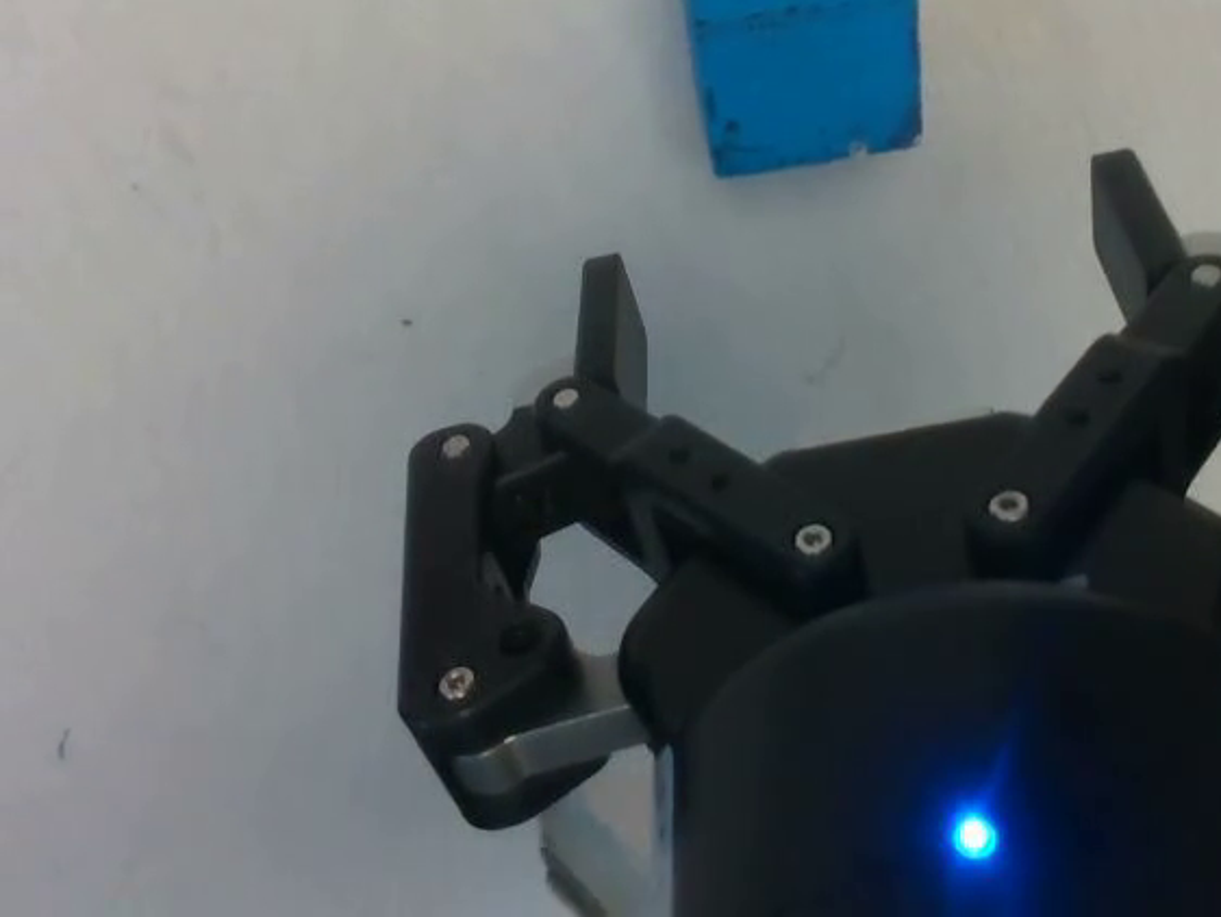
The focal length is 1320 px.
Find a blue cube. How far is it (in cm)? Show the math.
Position in the image: (798, 22)
Edge pixels: (692, 43), (917, 5)
Size in the image = √((917 - 692)² + (43 - 5)²) = 228 px
True size ≈ 4.9 cm
Distance = focal length · true size / size in the image = 1320 · 4.9 / 228 = 28.4 cm
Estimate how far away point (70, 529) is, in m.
0.414
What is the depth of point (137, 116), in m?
0.342
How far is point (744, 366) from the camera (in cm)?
39.9
